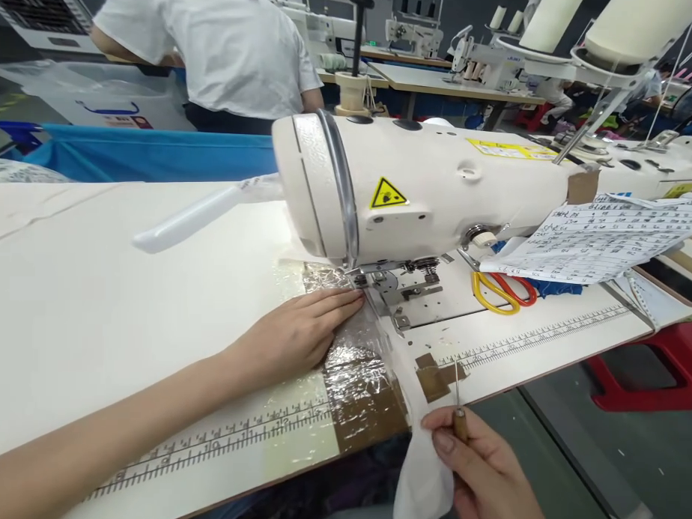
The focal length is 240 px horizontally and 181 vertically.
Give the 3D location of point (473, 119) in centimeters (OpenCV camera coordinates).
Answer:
(85.7, -128.8, 143.5)

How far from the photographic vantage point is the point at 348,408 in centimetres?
23.4

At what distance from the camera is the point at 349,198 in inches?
4.78

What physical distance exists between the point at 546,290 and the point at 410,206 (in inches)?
13.02

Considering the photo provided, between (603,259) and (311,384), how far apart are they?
0.36 m

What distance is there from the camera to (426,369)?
0.804ft

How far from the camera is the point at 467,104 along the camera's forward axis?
155.7 cm

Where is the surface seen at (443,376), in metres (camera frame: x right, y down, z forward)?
(0.104, 0.169, 0.237)

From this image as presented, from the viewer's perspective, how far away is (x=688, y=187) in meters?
0.13

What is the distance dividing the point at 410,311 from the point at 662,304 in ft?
1.38

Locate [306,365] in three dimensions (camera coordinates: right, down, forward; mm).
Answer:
(-32, 127, 234)

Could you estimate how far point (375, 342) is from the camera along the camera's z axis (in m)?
0.27

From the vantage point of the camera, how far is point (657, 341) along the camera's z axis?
0.52 meters

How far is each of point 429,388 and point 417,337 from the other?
0.219ft

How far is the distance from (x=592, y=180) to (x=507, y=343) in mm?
253

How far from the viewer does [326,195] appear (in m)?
0.12

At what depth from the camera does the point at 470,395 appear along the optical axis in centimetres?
21.8

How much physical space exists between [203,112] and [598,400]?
6.765ft
